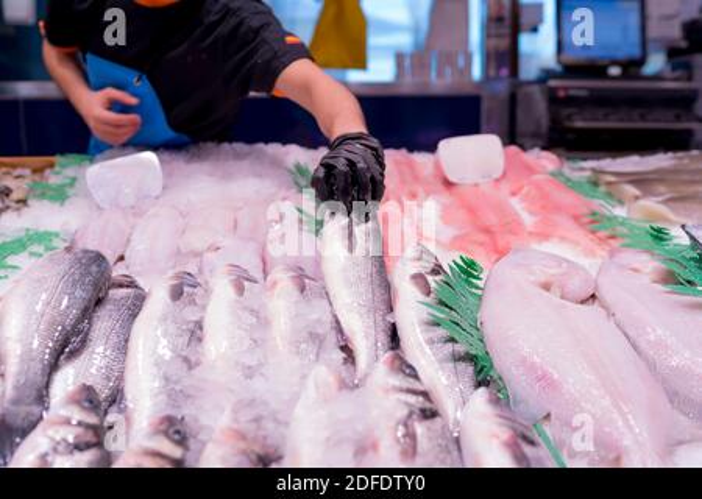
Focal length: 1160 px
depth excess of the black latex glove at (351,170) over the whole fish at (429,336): 0.26 m
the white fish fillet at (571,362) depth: 1.38 m
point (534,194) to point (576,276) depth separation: 0.57 m
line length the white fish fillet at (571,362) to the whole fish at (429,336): 0.18 m
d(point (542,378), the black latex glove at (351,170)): 0.49 m
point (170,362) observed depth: 1.38 m
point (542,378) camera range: 1.37 m
